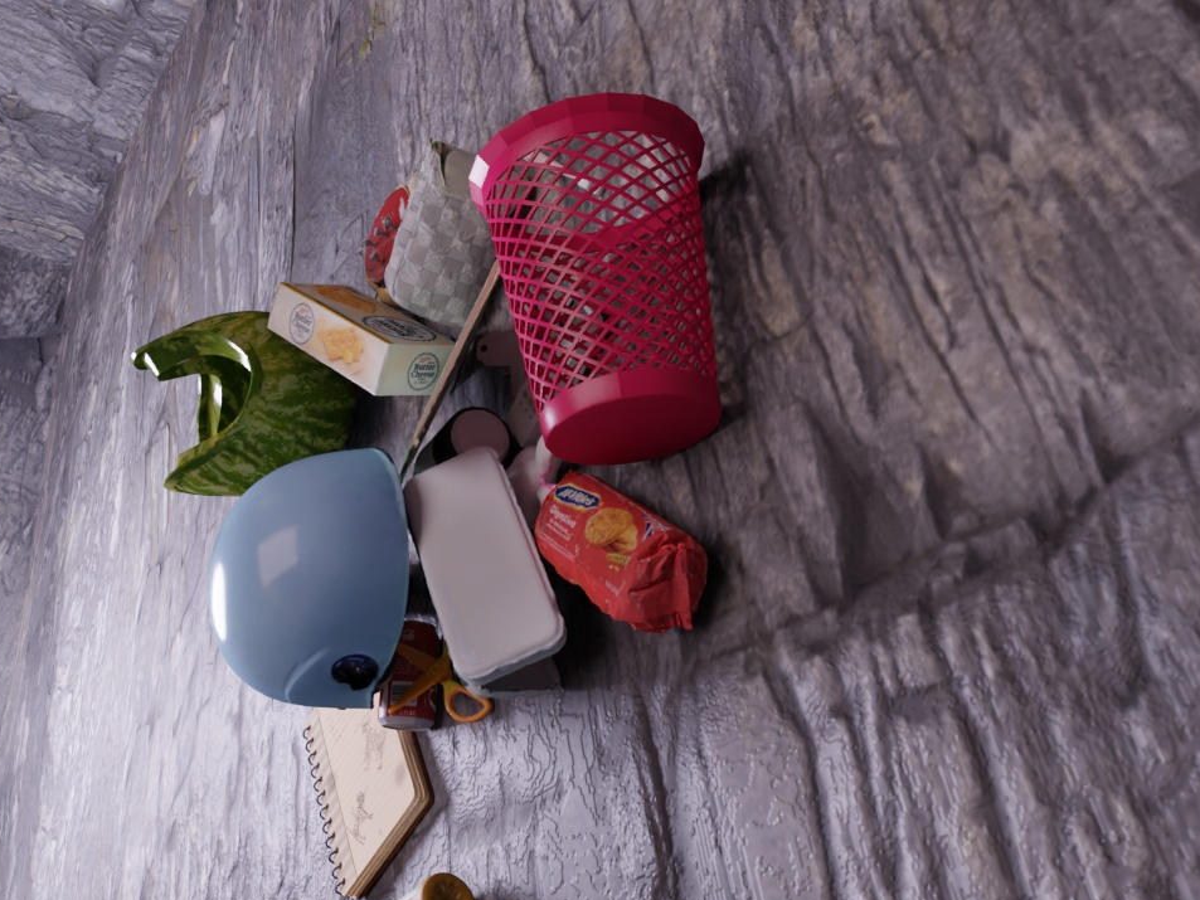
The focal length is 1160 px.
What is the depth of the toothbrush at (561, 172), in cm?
112.0
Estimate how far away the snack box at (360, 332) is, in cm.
123.5
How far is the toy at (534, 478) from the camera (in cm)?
100.0
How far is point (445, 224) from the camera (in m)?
1.13
